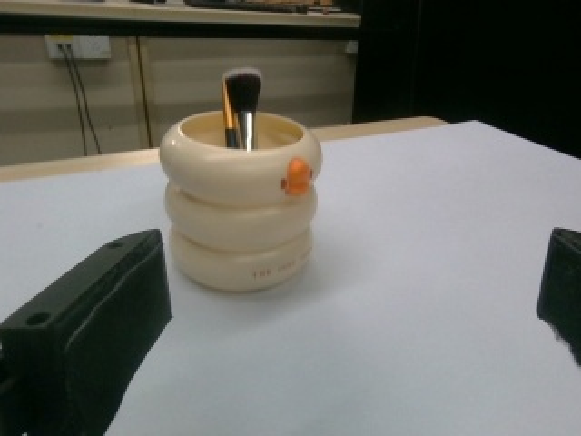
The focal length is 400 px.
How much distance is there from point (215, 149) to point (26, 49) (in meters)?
1.291

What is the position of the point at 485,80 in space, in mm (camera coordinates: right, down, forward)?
(617, -433, 1206)

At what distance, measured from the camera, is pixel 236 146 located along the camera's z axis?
10.81 inches

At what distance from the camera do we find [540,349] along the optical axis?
23.5 cm

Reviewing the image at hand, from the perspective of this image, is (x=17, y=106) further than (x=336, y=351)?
Yes

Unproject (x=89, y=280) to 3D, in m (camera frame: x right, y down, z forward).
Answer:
(-0.035, 0.011, 0.070)

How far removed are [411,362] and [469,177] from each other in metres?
0.309

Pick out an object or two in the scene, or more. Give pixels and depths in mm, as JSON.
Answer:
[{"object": "cream holder", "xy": [238, 217], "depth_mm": 233}, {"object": "brush", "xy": [240, 108], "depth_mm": 277}]

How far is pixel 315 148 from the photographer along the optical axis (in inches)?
9.80

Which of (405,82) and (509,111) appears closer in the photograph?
(509,111)

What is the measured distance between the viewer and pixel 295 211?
24.5 centimetres

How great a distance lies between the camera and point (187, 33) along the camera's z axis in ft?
3.451

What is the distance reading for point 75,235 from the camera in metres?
0.312

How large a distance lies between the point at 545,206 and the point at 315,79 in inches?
60.82

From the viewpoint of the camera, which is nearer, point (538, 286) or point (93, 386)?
point (93, 386)

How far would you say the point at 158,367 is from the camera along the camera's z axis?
21.3 cm

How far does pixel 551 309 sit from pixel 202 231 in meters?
0.190

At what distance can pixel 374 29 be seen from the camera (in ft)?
4.461
